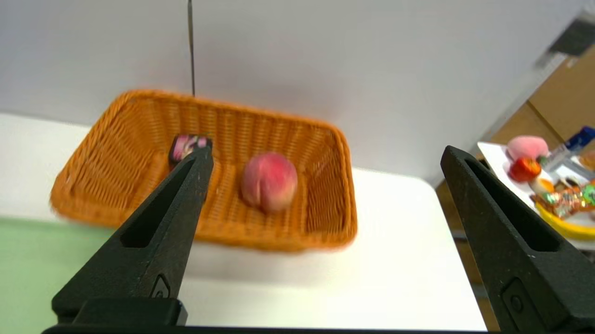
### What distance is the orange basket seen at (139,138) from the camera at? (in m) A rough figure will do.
It's roughly 0.39 meters from the lens.

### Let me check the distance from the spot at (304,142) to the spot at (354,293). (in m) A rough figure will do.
Estimated: 0.21 meters.

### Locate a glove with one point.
I can't find the glove in this picture.

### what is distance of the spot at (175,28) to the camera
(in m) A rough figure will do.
Looks like 0.33 meters.

